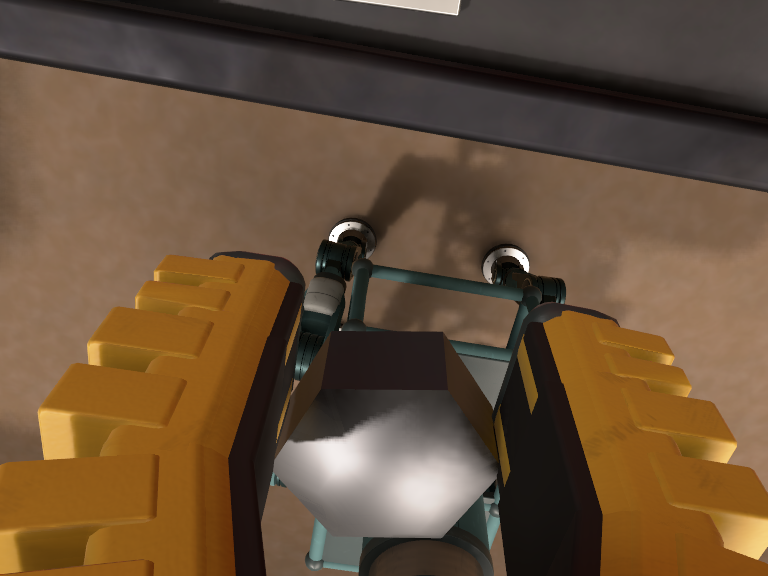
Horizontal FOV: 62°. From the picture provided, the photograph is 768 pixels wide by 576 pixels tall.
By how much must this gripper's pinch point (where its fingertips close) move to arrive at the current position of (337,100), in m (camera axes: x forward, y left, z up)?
(0.253, 0.030, 0.125)

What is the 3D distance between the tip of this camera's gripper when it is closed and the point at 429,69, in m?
0.283

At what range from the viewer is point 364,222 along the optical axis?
50.37 inches

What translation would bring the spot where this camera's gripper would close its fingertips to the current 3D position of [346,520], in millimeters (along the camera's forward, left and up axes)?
(3, 10, -26)

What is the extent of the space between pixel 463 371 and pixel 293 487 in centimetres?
3.9

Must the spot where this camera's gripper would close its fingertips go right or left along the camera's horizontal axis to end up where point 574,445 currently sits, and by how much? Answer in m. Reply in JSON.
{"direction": "right", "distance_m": 0.023}

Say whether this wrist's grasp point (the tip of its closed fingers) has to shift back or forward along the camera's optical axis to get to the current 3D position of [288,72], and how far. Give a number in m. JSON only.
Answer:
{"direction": "forward", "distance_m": 0.246}

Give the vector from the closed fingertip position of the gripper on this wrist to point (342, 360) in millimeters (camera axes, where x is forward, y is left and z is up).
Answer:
(2, 11, 4)

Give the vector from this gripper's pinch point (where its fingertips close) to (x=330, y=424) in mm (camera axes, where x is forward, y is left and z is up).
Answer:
(-5, 13, -6)

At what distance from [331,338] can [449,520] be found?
1.66 inches

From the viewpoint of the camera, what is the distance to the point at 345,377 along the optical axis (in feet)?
0.376

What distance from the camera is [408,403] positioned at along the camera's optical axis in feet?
0.365

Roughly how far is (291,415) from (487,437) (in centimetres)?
3.8

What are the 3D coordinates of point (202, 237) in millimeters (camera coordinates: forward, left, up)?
(1325, 374, 104)

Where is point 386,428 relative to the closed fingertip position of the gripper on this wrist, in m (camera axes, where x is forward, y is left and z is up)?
(-0.006, 0.003, -0.007)

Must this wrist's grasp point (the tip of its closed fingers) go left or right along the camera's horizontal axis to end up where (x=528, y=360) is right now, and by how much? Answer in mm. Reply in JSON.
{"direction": "right", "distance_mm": 22}

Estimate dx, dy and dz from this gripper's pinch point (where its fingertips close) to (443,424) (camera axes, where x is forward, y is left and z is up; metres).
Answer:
(-0.005, -0.007, -0.006)

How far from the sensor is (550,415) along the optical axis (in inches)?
3.71

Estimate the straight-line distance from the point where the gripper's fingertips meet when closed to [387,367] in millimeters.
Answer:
4

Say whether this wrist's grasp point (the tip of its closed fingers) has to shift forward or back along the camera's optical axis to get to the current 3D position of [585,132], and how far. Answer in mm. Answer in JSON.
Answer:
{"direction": "forward", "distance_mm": 257}
